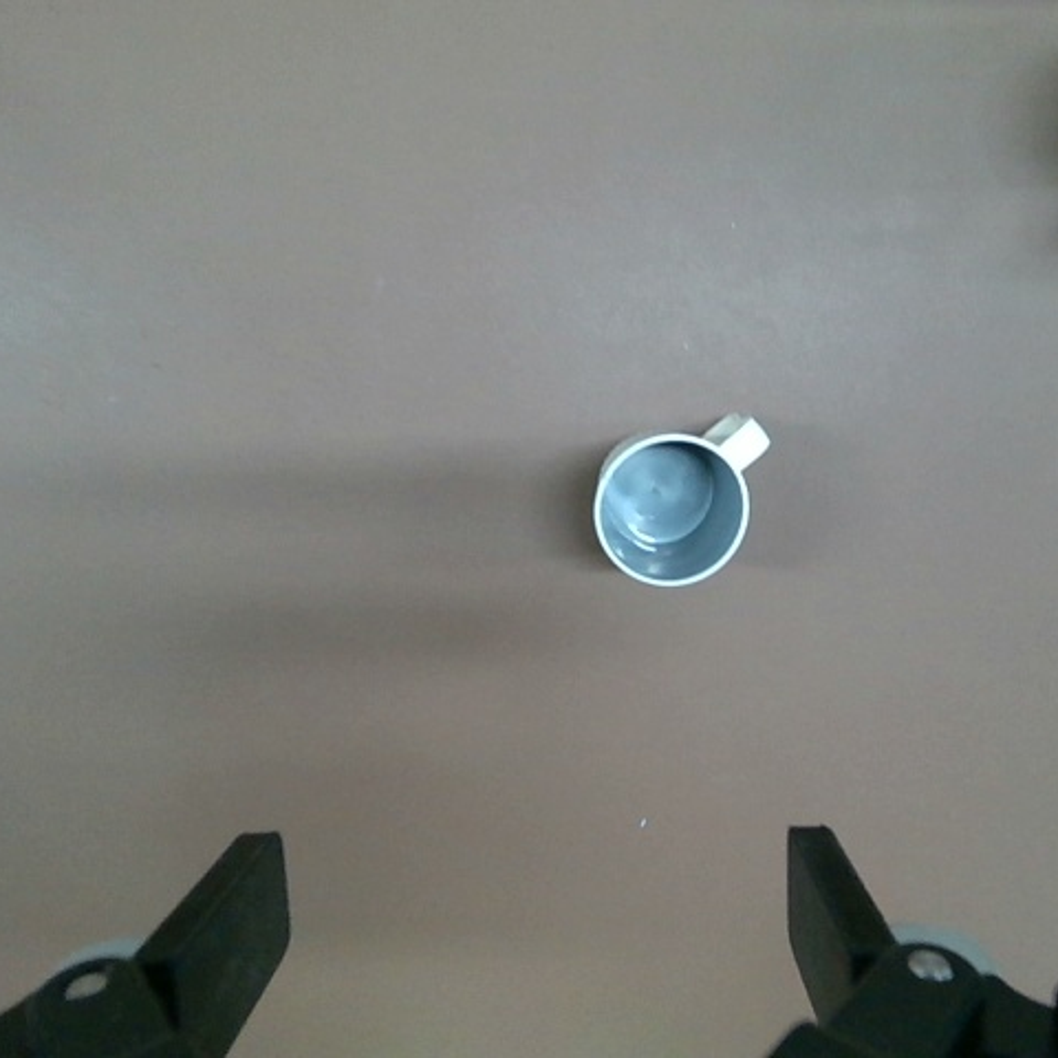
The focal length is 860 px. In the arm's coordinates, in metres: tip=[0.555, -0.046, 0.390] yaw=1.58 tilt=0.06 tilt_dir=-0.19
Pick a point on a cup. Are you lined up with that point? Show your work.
Cup: pixel (671, 508)
Going straight down, the gripper lands at: (580, 519)
Offset right in the picture ~ 0.058 m
Offset up in the picture ~ 0.008 m
Picture right, in the arm's axes = (cos(yaw), sin(yaw)) = (cos(1.58), sin(1.58)) = (-0.009, 1.000)
Picture up, in the arm's axes = (-sin(yaw), cos(yaw)) = (-1.000, -0.009)
Move = offset right * picture right + offset up * picture up = 0.058 * (-0.009, 1.000) + 0.008 * (-1.000, -0.009) = (-0.009, 0.058) m
New position = tip + move = (0.555, -0.046) + (-0.009, 0.058) = (0.546, 0.012) m
Length of the move = sqrt((-0.009)**2 + 0.058**2) = 0.059 m
Lined up (within 0.02 m)? 0.059 >= 0.02, so no
